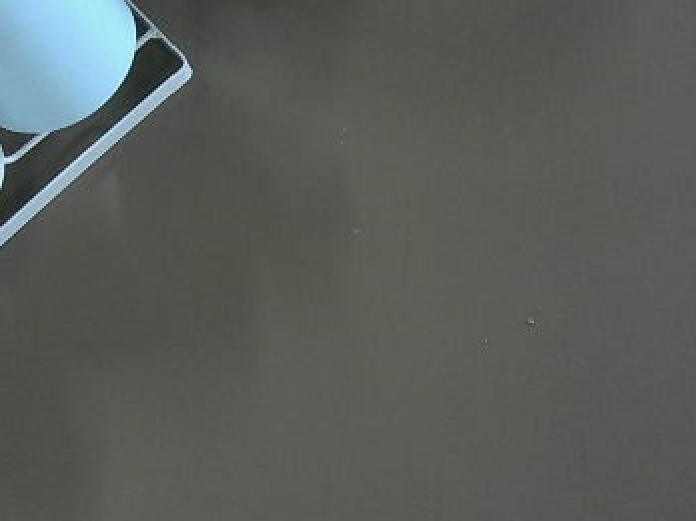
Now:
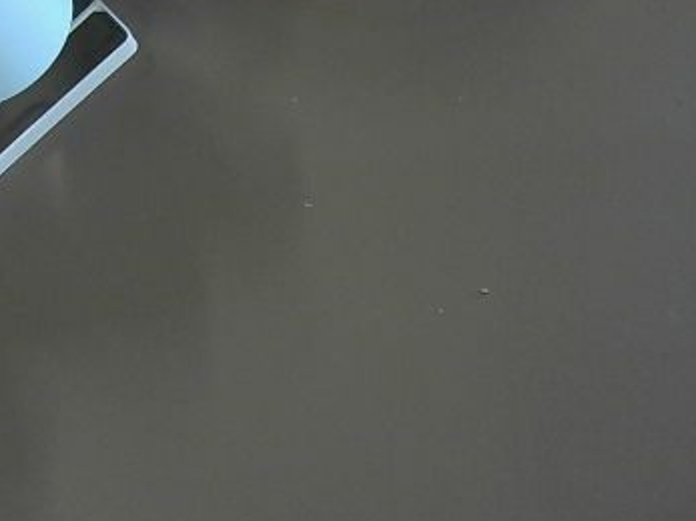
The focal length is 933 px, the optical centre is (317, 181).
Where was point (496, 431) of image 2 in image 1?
[539, 460]
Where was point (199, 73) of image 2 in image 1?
[252, 100]
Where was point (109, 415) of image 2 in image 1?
[158, 434]
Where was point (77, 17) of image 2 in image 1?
[137, 45]
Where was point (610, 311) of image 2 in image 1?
[654, 343]
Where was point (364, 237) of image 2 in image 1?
[411, 264]
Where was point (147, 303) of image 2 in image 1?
[197, 324]
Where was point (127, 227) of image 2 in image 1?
[179, 249]
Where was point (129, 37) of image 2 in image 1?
[184, 63]
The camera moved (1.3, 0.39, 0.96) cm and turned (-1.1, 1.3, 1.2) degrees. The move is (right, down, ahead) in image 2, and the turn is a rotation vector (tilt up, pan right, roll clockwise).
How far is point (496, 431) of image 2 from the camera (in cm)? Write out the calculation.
In image 1: (539, 460)
Lens distortion: small
With the camera's turn undone = (539, 460) rotated by (1.1, -1.3, -1.2) degrees = (521, 435)
Shift in x = 521 - 496 = 25 px
Pixels from centre = 521 - 317 = 204 px
Depth = (focal length * move right - pixels from centre * move ahead) / shift = (933 * 1.3 - 204 * 0.96) / 25 = (1212.9 - 195.84) / 25 = 1017.06 / 25 = 40.7 cm
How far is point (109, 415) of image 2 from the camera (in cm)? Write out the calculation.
In image 1: (158, 434)
Lens distortion: small
With the camera's turn undone = (158, 434) rotated by (1.1, -1.3, -1.2) degrees = (142, 419)
Shift in x = 142 - 109 = 33 px
Pixels from centre = 142 - 317 = -175 px
Depth = (focal length * move right - pixels from centre * move ahead) / shift = (933 * 1.3 - (-175) * 0.96) / 33 = (1212.9 - (-168)) / 33 = 1380.9 / 33 = 41.8 cm
